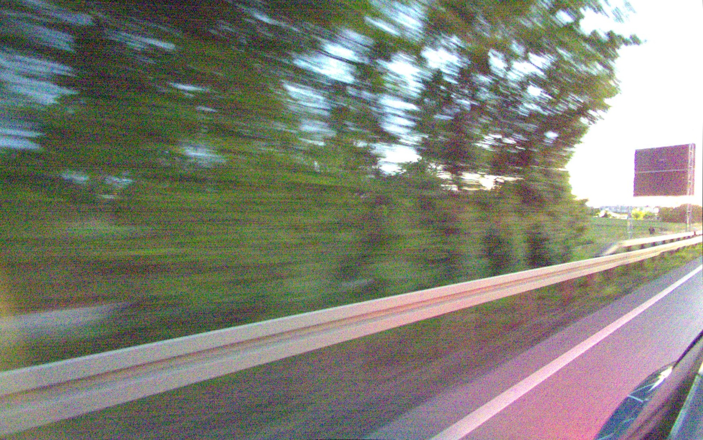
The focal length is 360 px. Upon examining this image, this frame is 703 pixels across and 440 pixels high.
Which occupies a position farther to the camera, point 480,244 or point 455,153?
point 480,244

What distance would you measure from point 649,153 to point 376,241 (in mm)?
30769

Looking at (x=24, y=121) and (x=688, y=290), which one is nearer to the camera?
(x=24, y=121)

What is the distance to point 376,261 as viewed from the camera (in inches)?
271

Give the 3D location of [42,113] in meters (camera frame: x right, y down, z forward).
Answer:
(-2.99, -0.96, 3.57)

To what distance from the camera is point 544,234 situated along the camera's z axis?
36.8 ft

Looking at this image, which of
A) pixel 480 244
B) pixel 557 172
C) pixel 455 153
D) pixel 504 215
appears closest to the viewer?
pixel 455 153

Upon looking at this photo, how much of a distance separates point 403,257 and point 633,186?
1117 inches

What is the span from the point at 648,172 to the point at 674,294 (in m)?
26.8

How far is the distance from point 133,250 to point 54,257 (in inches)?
31.8

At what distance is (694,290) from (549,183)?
196 inches

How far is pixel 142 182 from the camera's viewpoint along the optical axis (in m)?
4.06

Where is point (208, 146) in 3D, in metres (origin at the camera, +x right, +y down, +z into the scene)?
(-1.70, -0.82, 4.47)

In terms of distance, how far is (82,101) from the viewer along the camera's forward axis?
158 inches

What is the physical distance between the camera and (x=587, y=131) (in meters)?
11.4

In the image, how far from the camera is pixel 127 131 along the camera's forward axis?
13.4 feet

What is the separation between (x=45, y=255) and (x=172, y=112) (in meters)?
1.99

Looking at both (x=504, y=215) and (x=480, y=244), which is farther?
(x=504, y=215)

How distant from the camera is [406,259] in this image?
24.7ft

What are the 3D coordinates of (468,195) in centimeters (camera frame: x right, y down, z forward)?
(289, -47, 861)

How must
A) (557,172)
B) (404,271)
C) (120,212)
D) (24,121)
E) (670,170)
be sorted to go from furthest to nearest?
(670,170)
(557,172)
(404,271)
(120,212)
(24,121)

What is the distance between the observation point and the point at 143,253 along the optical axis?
13.1ft

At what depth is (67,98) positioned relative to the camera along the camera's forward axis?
14.7ft
